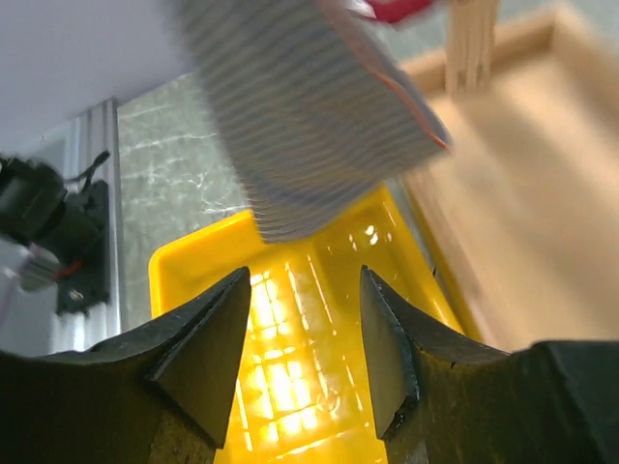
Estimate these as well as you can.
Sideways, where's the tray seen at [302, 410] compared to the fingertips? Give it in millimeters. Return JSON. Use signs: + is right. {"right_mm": -8}
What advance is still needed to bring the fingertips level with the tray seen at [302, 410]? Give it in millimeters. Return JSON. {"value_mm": 10}
